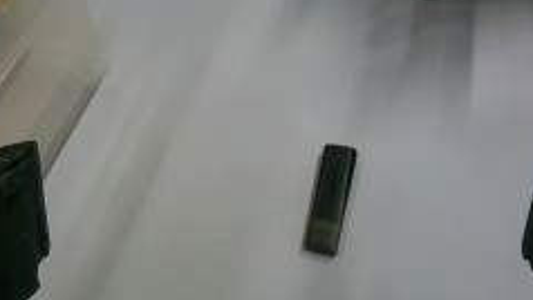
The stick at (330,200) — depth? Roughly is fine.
Looking through the camera, the stick at (330,200) is about 25 cm away.

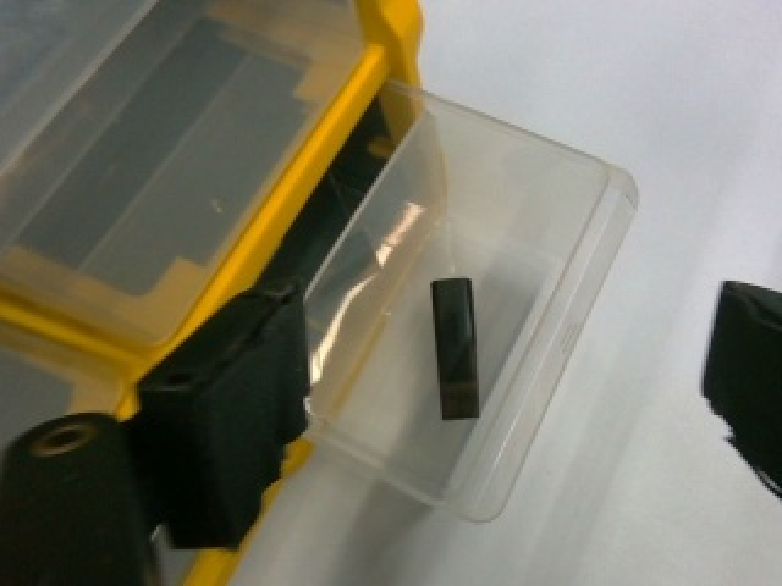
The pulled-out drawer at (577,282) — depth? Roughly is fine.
Looking through the camera, the pulled-out drawer at (577,282) is about 16 cm away.

